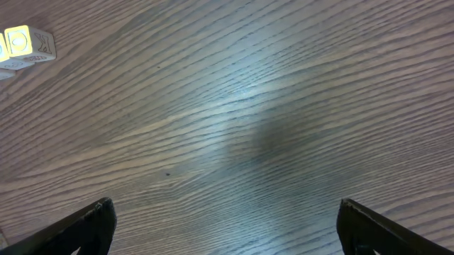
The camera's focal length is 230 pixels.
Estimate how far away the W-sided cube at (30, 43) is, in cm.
25.1
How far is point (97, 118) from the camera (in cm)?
27.3
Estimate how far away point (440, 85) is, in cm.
21.9
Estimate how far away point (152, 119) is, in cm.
26.3
